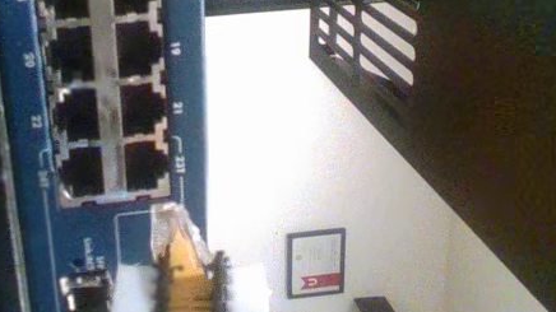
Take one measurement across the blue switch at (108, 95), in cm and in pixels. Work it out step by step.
True size ≈ 4.3 cm
Opposite edges: (4, 98), (203, 93)
Size in pixels = √((203 - 4)² + (98 - 93)²) = 199 px
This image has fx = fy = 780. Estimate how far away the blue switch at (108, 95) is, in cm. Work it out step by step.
Distance from the camera = focal length × true size / size in pixels = 780 × 4.3 / 199 = 16.9 cm
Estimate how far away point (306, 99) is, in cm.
269.0
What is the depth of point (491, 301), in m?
2.81
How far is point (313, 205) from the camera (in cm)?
283.5
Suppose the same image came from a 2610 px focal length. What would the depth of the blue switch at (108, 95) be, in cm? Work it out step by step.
Distance from the camera = focal length × true size / size in pixels = 2610 × 4.3 / 199 = 56.4 cm
